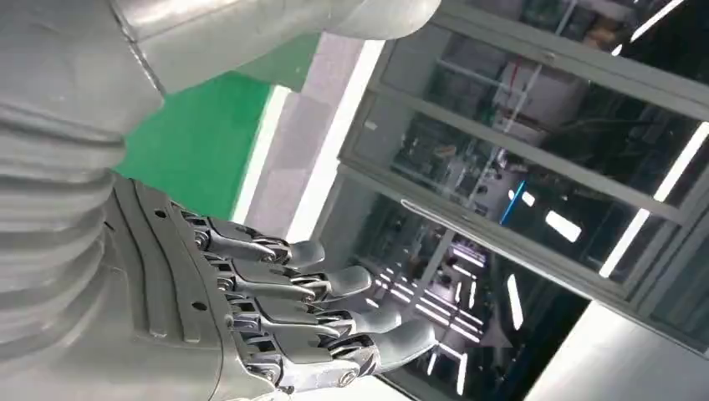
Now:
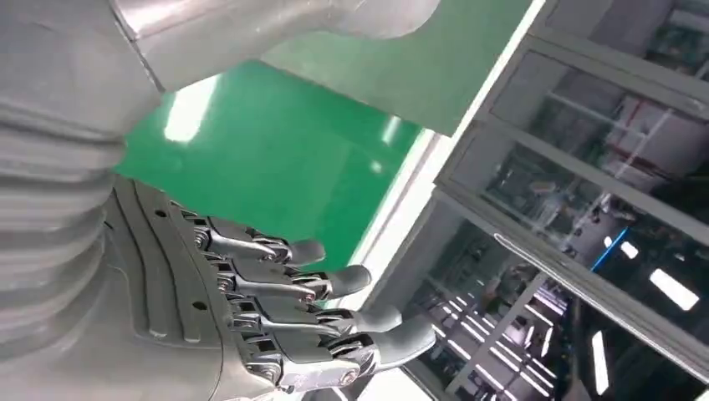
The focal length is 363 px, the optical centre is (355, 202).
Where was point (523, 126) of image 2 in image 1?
[419, 94]
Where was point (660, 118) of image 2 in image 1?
[533, 74]
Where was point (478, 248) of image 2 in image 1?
[398, 219]
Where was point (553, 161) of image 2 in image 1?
[451, 125]
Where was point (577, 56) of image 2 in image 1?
[459, 22]
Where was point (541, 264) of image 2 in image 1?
[451, 224]
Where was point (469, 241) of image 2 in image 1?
[387, 214]
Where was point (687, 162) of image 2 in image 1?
[560, 112]
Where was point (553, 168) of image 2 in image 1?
[452, 131]
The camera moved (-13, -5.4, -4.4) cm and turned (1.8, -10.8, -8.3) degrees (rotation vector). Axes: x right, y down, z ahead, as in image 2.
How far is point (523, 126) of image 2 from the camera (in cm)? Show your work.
In image 1: (419, 94)
Lens distortion: small
Without the rotation = (419, 94) rotated by (-1.8, 10.8, 8.3) degrees = (507, 116)
Shift in x = 507 - 523 = -16 px
Pixels from centre = 507 - 355 = 152 px
Depth = (focal length * move right - pixels from centre * move ahead) / shift = (363 * (-13) - 152 * (-4.4)) / (-16) = (-4719 - (-668.8)) / (-16) = -4050.2 / (-16) = 253.1 cm
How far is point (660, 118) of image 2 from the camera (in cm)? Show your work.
In image 1: (533, 74)
Lens distortion: small
Without the rotation = (533, 74) rotated by (-1.8, 10.8, 8.3) degrees = (644, 107)
Shift in x = 644 - 660 = -16 px
Pixels from centre = 644 - 355 = 289 px
Depth = (focal length * move right - pixels from centre * move ahead) / shift = (363 * (-13) - 289 * (-4.4)) / (-16) = (-4719 - (-1271.6)) / (-16) = -3447.4 / (-16) = 215.5 cm
